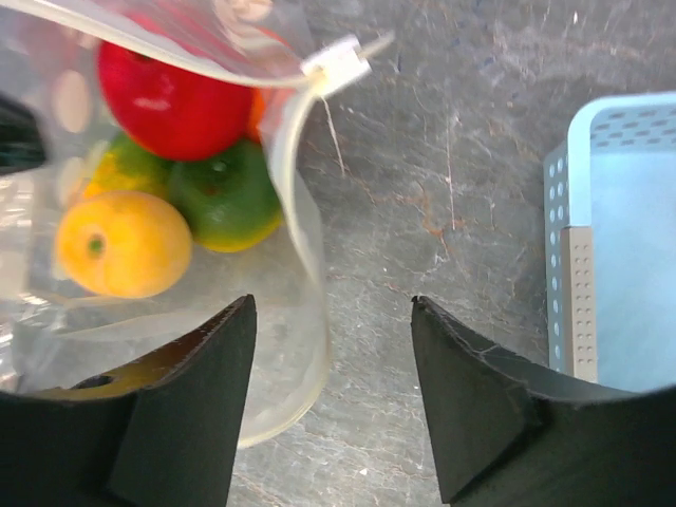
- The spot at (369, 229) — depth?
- Approx. 30.5 centimetres.
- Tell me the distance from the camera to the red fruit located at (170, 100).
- Approx. 19.3 centimetres.
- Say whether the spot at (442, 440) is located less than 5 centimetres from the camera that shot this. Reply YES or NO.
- NO.
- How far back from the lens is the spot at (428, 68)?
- Approx. 30.2 centimetres.
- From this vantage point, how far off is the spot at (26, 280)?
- Approx. 34.3 centimetres.
